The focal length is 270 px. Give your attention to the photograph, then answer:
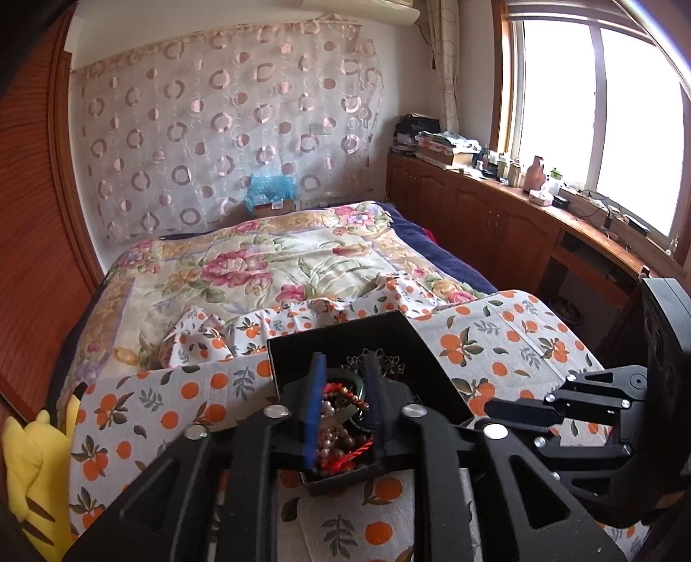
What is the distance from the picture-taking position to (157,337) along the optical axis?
623mm

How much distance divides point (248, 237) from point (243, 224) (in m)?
0.139

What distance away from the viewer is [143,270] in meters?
0.871

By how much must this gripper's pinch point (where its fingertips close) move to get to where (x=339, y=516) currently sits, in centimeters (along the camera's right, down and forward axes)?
(-0.4, 13.2, 1.8)

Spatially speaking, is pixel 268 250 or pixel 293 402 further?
pixel 268 250

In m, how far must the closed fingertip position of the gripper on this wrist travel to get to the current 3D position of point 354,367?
0.127

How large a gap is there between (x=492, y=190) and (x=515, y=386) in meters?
1.328

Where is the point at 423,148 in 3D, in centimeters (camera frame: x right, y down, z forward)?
(54.8, -101.6, 159.8)

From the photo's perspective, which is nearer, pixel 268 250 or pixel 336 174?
pixel 268 250

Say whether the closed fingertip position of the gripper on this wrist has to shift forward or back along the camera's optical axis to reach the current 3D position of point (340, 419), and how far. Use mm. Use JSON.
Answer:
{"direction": "forward", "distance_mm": 56}

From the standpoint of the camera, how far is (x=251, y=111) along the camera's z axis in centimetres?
141.0

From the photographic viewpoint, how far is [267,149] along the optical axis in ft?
5.362

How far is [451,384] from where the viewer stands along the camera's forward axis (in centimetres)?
18.4

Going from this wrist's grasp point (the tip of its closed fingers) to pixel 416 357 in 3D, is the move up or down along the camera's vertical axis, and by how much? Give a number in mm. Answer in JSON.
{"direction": "down", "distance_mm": 22}

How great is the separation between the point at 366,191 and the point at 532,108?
1514 mm

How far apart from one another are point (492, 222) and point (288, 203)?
130.0 cm

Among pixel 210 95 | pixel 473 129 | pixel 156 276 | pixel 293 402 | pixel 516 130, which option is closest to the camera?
pixel 293 402

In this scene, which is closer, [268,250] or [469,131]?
[268,250]

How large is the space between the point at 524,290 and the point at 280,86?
198.2 centimetres

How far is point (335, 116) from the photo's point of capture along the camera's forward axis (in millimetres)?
1624

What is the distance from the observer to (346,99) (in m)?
1.563

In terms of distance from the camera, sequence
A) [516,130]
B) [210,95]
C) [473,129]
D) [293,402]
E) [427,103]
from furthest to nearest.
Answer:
[427,103], [473,129], [516,130], [210,95], [293,402]

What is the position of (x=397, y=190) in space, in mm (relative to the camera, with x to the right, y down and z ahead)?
(421, -839, 2018)

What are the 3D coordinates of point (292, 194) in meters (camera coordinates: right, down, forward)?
(-0.379, -0.713, 1.780)

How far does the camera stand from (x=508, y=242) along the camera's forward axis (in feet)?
3.985

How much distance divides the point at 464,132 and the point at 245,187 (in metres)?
1.710

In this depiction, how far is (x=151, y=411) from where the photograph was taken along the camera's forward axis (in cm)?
19.9
